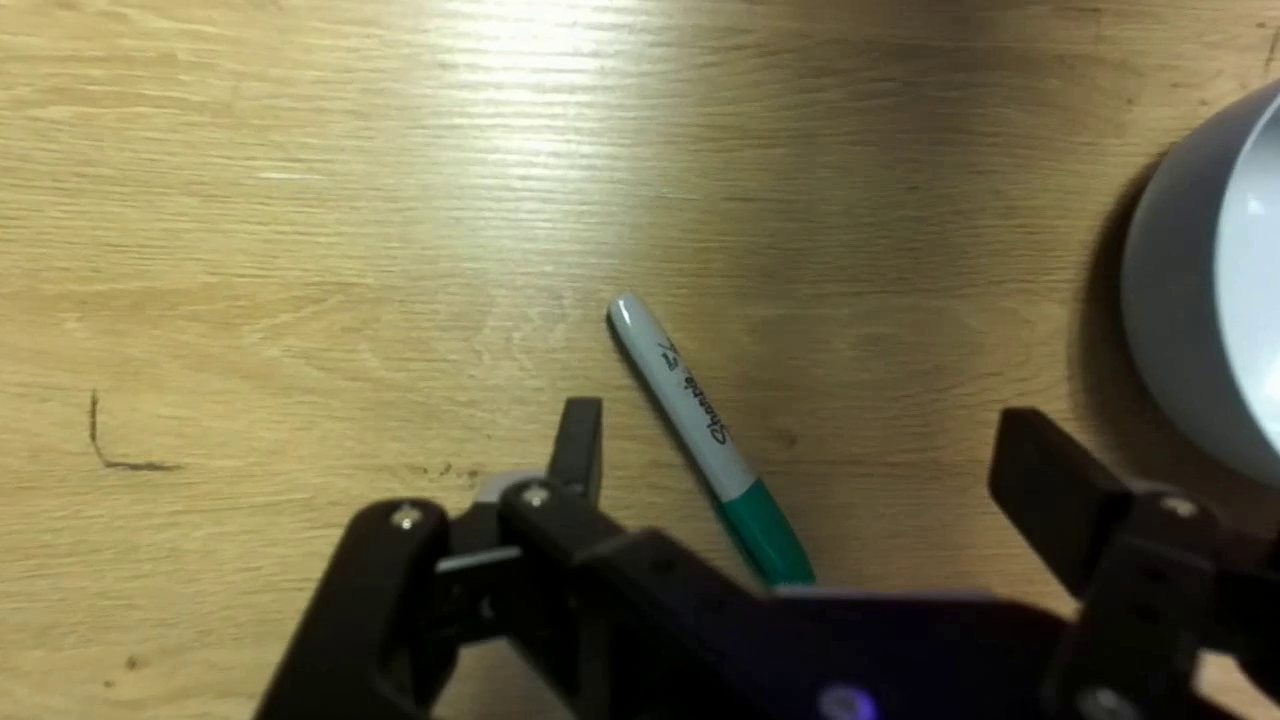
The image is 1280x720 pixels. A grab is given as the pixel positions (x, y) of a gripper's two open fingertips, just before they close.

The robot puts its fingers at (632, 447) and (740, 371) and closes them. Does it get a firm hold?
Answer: Yes

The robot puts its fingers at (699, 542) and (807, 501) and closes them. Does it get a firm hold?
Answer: Yes

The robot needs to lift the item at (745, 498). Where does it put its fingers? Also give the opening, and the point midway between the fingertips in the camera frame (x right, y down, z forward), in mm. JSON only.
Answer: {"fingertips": [[666, 465], [748, 417]], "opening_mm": 39, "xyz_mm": [25, 32, 297]}

